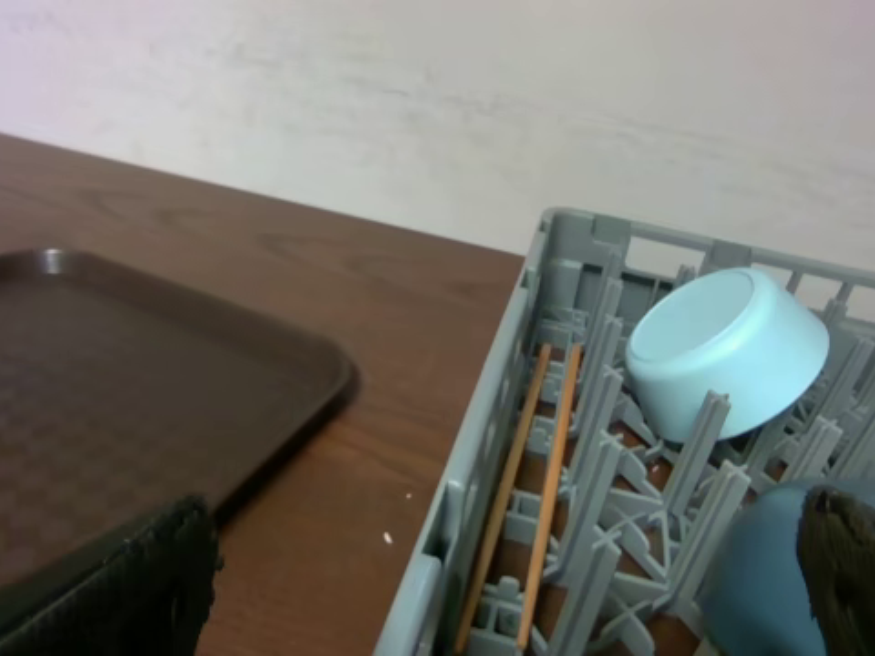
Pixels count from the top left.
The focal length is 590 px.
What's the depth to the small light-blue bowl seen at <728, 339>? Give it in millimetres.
about 307 millimetres
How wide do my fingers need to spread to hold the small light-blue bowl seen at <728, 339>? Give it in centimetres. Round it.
about 11 centimetres
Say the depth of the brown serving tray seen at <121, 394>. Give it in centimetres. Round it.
about 35 centimetres
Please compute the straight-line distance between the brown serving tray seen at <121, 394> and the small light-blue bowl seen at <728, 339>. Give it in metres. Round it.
about 0.35 metres
